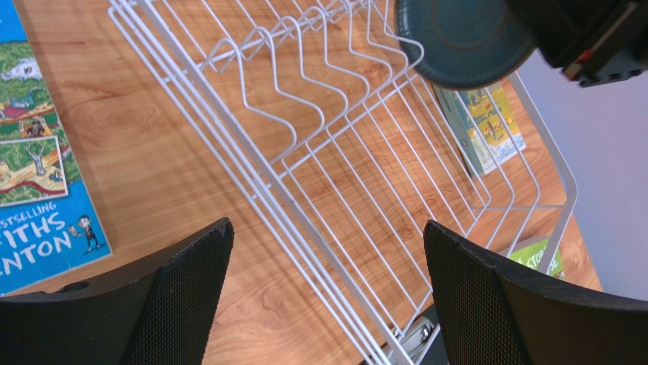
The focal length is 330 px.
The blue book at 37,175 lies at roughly 7.6 in from the camera.
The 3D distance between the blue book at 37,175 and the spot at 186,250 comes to 6.3 in.
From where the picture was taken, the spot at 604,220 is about 23.8 in away.
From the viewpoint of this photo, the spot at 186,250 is 4.1 in away.
